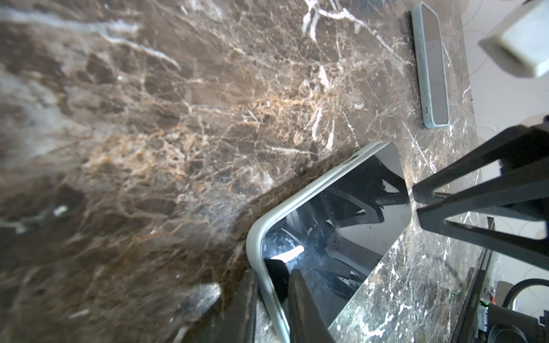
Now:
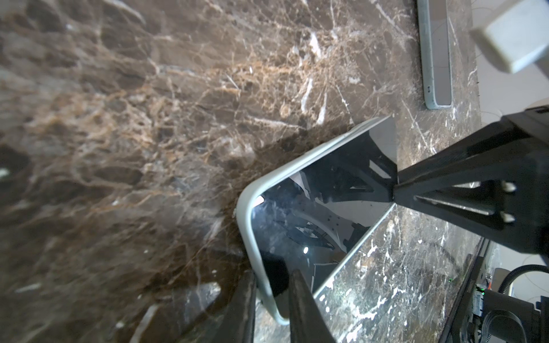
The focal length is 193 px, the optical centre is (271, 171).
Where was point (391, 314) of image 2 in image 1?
[398, 331]
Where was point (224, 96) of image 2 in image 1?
[245, 129]
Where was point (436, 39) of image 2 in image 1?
[432, 63]
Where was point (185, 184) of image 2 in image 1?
[212, 212]
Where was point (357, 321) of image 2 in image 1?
[366, 339]
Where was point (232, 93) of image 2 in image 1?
[252, 126]
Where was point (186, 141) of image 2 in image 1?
[213, 171]
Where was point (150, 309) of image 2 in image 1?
[181, 331]
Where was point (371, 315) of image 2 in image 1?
[380, 333]
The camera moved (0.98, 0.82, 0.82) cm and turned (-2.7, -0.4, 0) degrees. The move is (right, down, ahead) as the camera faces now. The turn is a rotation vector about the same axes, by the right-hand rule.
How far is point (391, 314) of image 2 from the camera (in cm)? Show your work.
Match in image 1: (398, 331)
Lens distortion: small, but non-square pixels can throw off triangulation
Depth by eye ≈ 18.2 cm
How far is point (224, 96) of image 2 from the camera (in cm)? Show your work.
Match in image 1: (245, 129)
Lens distortion: small
Without the rotation = (245, 129) rotated by (2.7, 0.4, 0) degrees = (246, 119)
Disparity in y = 119 − 96 = 23 px
Pixels from centre = 119 − 171 = -52 px
Depth = (focal length × move down − pixels from centre × move ahead) / disparity = (193 × 0.82 − (-52) × 0.82) / 23 = (158.26 − (-42.64)) / 23 = 200.9 / 23 = 8.7 cm
